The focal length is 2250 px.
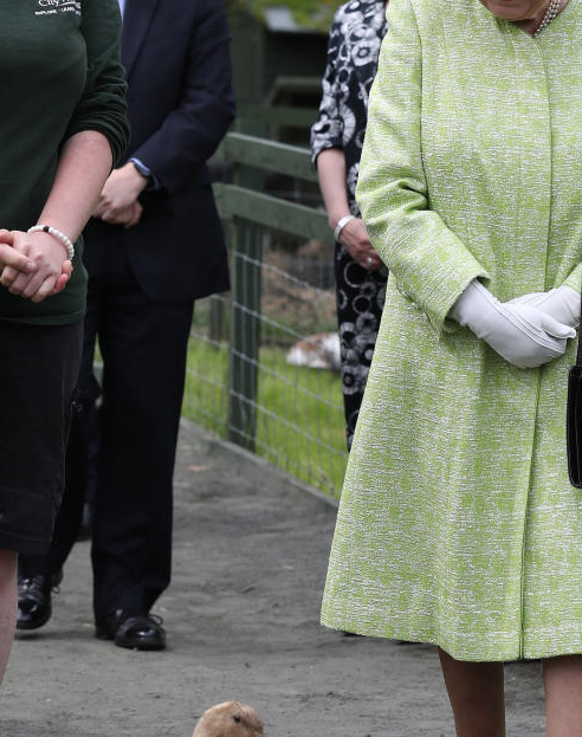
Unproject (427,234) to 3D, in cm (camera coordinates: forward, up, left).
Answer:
(444, 26, -27)

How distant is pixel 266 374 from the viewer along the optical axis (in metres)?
9.94

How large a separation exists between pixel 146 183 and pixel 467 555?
239 centimetres

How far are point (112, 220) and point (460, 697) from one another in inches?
91.0

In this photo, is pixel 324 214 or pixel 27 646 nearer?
pixel 27 646

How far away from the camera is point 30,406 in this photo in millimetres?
4443

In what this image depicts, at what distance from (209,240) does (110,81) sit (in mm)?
2171

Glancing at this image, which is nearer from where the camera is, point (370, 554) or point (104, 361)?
point (370, 554)

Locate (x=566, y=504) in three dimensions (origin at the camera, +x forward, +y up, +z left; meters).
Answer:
(4.44, -0.27, -0.54)

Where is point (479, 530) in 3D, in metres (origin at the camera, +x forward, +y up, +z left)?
(4.47, -0.32, -0.37)

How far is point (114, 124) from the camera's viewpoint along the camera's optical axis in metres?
4.57

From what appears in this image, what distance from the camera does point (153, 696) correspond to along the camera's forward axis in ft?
19.9

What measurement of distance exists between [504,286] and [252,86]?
20220mm

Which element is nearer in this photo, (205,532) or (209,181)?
(209,181)

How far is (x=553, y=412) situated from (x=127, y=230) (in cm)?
240

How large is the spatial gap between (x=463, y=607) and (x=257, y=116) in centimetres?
875

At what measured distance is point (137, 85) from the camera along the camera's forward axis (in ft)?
21.9

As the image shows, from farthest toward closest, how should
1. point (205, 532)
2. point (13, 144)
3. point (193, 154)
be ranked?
point (205, 532) → point (193, 154) → point (13, 144)

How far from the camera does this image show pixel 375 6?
21.8 ft

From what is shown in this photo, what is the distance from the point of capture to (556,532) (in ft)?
14.5

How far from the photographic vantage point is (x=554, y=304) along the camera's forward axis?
4.39 m

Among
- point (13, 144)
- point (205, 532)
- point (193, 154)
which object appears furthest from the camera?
point (205, 532)

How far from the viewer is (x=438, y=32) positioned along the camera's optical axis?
14.8 ft
